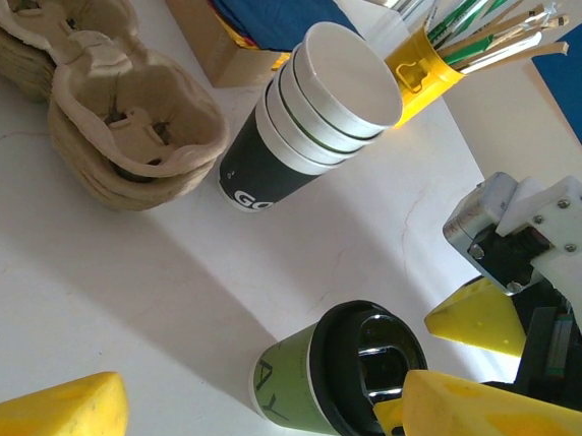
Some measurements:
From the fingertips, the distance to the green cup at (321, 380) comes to 5.8 in.
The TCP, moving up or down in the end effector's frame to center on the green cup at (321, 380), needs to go 3.9 in down.
